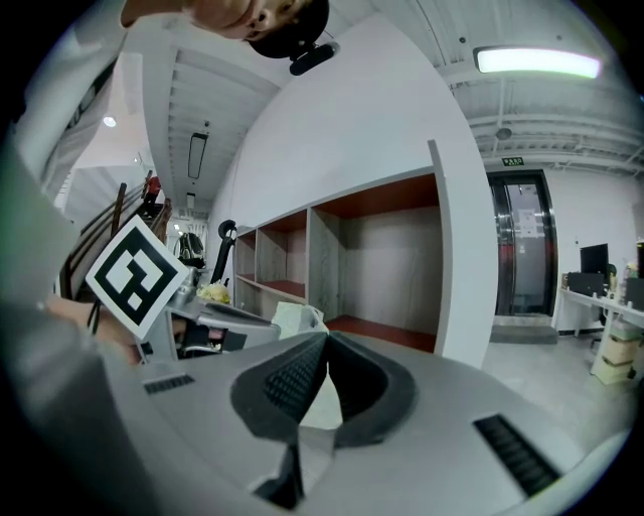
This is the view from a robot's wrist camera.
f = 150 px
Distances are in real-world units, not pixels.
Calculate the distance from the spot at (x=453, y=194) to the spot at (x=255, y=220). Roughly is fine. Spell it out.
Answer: Ninety-eight centimetres
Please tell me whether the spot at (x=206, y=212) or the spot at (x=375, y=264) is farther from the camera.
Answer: The spot at (x=206, y=212)
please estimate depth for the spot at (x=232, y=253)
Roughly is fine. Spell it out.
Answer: One hundred twenty-three centimetres
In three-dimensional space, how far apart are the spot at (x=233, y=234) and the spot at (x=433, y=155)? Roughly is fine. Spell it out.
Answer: One hundred thirty-five centimetres
